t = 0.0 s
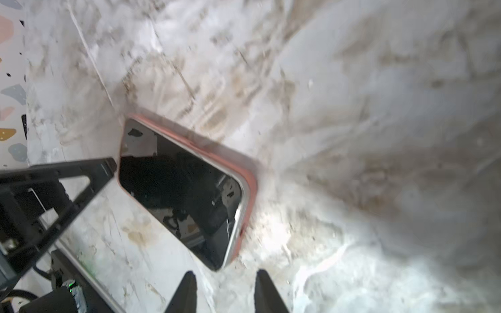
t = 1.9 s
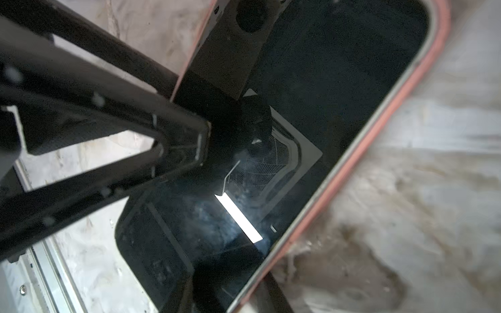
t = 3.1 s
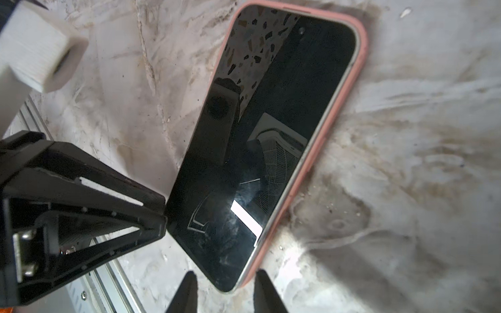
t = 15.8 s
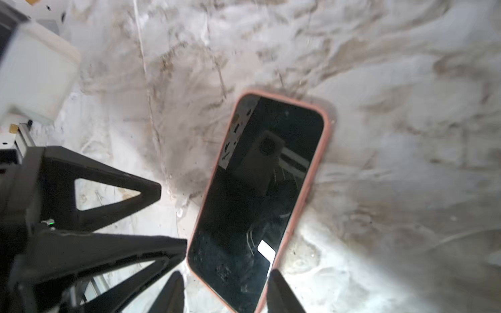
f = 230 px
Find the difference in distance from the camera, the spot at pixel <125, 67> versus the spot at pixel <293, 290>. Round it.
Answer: Approximately 11 centimetres.
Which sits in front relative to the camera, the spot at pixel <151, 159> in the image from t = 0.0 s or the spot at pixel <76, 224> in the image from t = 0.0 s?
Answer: The spot at pixel <151, 159> in the image from t = 0.0 s.
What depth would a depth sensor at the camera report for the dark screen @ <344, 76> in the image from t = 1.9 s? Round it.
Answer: Approximately 8 centimetres.
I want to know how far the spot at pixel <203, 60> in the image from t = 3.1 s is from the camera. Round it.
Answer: Approximately 16 centimetres.
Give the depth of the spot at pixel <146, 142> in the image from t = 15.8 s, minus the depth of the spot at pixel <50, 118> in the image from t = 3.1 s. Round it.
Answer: -8 centimetres.
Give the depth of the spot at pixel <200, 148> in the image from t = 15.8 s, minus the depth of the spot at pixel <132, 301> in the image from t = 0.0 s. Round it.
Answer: -4 centimetres.
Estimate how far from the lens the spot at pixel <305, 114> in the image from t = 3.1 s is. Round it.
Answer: Approximately 11 centimetres.
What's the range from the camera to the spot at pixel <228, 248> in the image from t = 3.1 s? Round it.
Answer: Approximately 13 centimetres.
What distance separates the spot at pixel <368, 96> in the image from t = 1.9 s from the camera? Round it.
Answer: Approximately 7 centimetres.
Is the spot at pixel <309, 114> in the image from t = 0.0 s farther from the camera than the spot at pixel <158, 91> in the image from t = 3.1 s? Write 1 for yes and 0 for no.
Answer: 0
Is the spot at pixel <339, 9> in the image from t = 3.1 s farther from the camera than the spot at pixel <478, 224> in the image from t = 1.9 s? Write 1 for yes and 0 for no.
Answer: 1
